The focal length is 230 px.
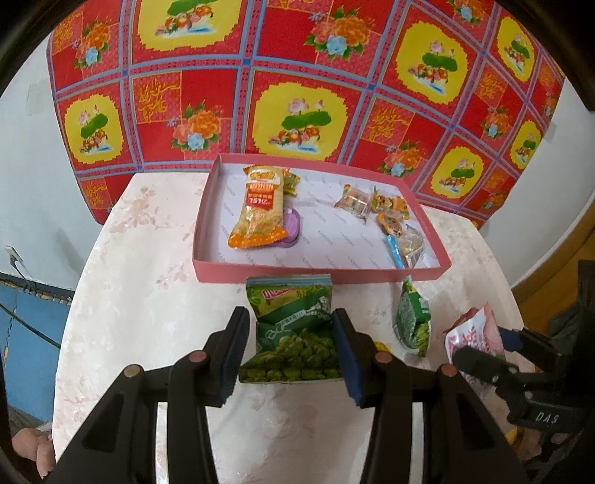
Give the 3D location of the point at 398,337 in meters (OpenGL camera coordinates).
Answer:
(0.105, -0.078, -0.186)

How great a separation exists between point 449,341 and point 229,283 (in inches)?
7.35

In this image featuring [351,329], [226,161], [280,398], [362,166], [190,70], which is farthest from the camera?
[362,166]

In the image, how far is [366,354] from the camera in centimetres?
8.0

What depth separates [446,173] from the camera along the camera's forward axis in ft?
1.000

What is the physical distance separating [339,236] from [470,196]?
0.342 metres

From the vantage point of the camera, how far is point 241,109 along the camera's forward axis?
226 mm

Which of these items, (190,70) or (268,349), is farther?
(190,70)

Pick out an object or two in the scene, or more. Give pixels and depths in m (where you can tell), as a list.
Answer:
- purple case (292, 231): 0.222 m
- pink tray (319, 269)
- orange noodle packet (260, 208): 0.203 m
- red floral cloth (297, 75): 0.197 m
- green pea snack bag (293, 328): 0.108 m
- pale round table (148, 290): 0.172 m

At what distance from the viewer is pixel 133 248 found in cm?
19.2

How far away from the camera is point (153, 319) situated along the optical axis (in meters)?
0.158

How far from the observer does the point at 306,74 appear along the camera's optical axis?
0.196 metres

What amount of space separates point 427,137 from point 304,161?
193 millimetres

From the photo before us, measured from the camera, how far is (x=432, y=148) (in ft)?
0.889

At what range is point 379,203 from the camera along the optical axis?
0.923 ft

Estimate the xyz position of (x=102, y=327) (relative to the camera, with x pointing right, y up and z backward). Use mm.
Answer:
(-159, -63, -139)

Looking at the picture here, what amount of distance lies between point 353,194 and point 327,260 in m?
0.105

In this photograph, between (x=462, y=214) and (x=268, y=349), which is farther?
(x=462, y=214)
